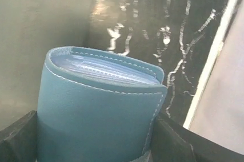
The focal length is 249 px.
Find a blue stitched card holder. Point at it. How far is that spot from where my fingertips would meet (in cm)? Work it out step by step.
Where the fingertips would meet: pixel (95, 115), depth: about 14.9 cm
Blue stitched card holder: pixel (98, 132), depth: about 11.6 cm
Ahead = object depth - fingertip depth = 11.6 - 14.9 = -3.3 cm
Right of the fingertips: about 0.2 cm
Down from the fingertips: about 0.4 cm
Total distance = sqrt(ahead^2 + right^2 + down^2) = sqrt((-3.3)^2 + 0.2^2 + 0.4^2) = 3.3 cm
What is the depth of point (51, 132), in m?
0.12
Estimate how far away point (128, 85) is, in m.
0.11
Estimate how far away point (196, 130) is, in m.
0.30
